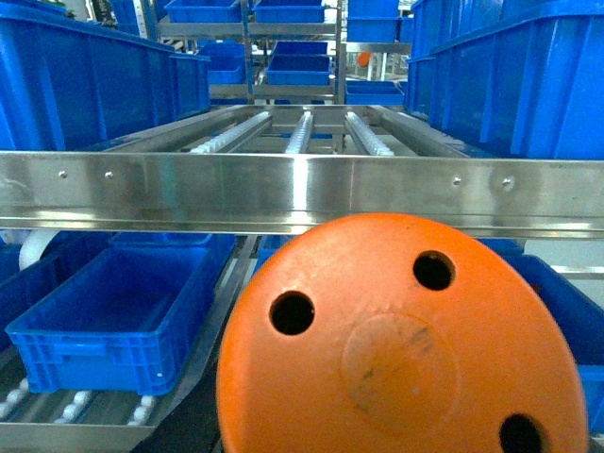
Query: Tell me how far it is between the orange cap at pixel <400, 344> and the surface at <514, 85>.
Result: 48.8 centimeters
Query: So how far away from us is the surface at <104, 350> in this picture?
Result: 73.3 centimeters
Query: Given 30 centimeters, is the surface at <146, 125> nearer the camera than that? (Y/N)
Result: N
Query: The surface at <514, 85> is less than 20 centimeters from camera, true? (Y/N)
Result: N
Query: Any idea how far the surface at <21, 264> is from the surface at <455, 406>?
Result: 127.7 centimeters
Query: what's the real distance the surface at <511, 335> to the surface at <146, 125>
Result: 77.8 centimeters
